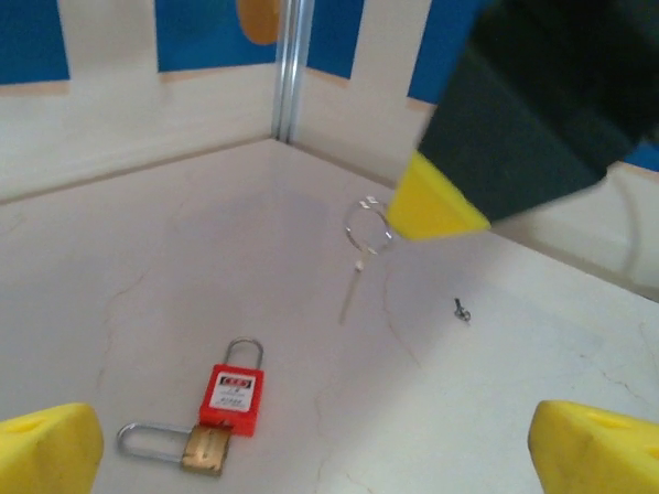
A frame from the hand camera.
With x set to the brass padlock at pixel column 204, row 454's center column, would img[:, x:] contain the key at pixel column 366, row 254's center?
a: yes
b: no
a
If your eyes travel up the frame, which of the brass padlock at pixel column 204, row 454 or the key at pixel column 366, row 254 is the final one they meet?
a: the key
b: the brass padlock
a
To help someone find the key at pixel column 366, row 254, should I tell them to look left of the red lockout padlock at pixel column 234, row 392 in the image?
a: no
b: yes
a
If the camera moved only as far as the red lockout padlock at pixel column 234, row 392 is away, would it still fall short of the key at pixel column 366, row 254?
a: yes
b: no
a
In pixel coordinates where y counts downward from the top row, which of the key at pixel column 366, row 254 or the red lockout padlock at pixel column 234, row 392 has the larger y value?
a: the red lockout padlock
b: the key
a
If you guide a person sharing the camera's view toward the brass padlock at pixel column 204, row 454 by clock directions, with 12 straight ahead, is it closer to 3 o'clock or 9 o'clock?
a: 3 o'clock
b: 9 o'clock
b
